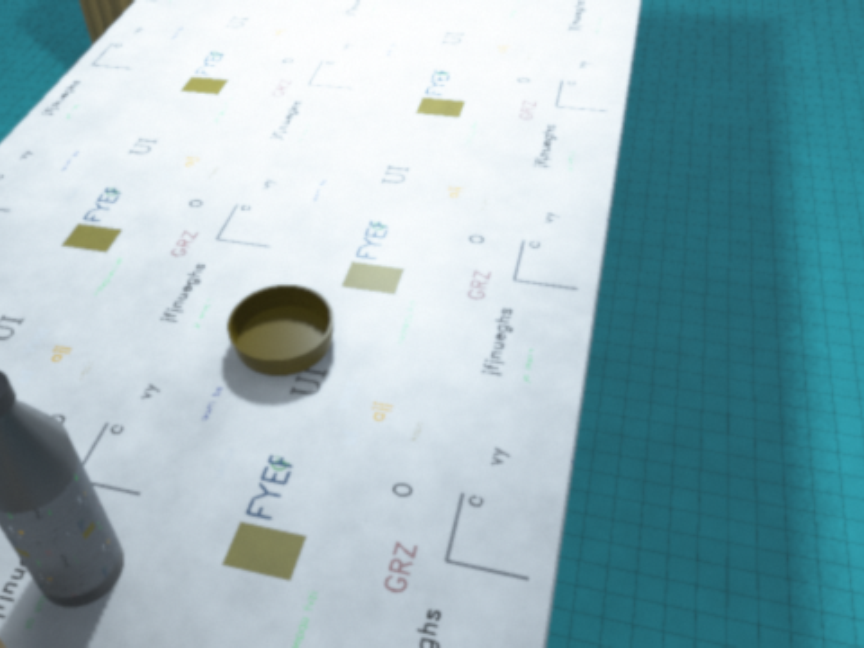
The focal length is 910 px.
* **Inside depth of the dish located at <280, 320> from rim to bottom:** 1 in
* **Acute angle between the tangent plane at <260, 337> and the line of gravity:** 90°
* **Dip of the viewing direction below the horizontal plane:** 45°
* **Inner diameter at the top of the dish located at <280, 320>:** 4 in
